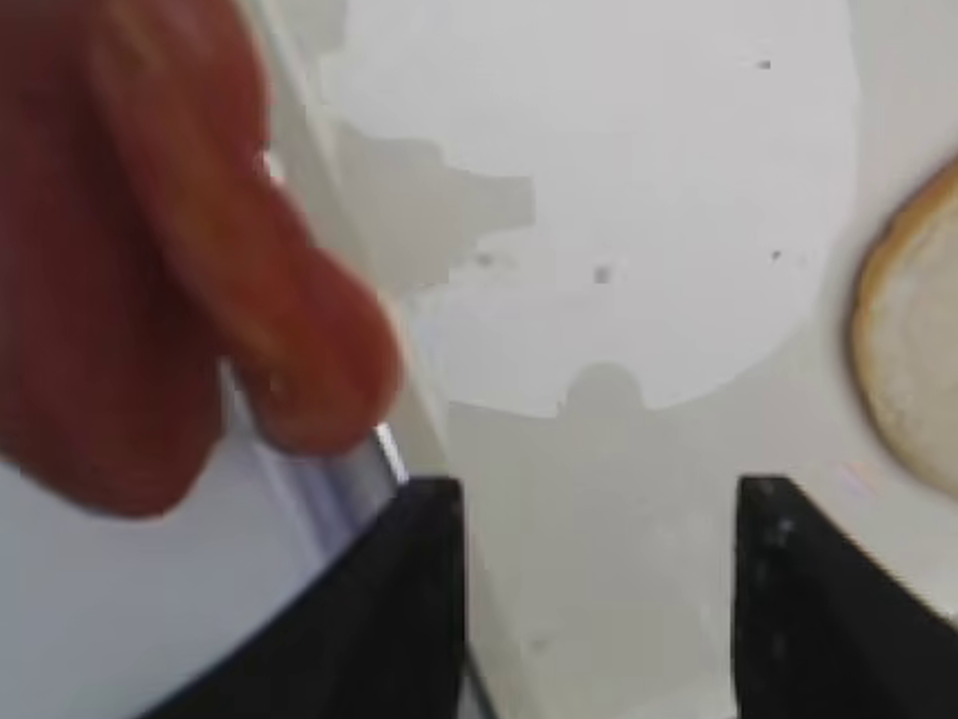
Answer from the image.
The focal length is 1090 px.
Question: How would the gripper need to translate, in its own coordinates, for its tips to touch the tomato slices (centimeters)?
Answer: left by 6.6 centimetres, then up by 2.7 centimetres, then forward by 3.9 centimetres

